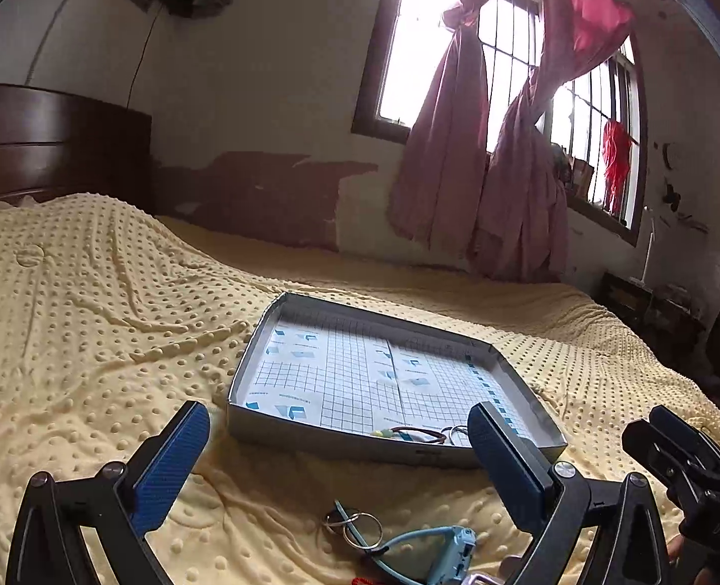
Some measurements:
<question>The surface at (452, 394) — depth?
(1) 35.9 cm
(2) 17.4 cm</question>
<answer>1</answer>
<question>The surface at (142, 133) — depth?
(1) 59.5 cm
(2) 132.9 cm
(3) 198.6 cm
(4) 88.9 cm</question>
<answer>4</answer>
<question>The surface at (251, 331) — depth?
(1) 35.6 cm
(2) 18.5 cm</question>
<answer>1</answer>
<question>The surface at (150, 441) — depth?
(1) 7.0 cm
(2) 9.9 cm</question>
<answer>1</answer>
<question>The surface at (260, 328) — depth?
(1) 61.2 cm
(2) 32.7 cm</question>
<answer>2</answer>
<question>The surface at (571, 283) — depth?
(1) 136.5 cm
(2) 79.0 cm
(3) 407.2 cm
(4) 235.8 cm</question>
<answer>1</answer>
